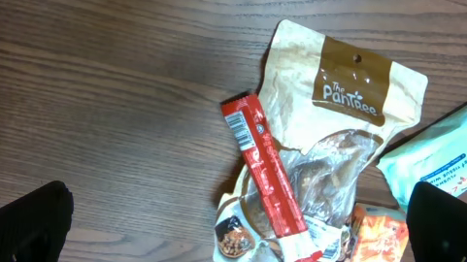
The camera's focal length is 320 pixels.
Operator: What's the sideways correction so the jaws line up with the teal wipes pack in mm? Answer in a sentence.
Robot: Centering the tool tip on the teal wipes pack calls for a sideways translation of 215 mm to the right.
Operator: What's the range from the camera to the teal wipes pack in mm? Answer in a sentence.
Robot: Along the camera's viewing axis, the teal wipes pack is 293 mm out.
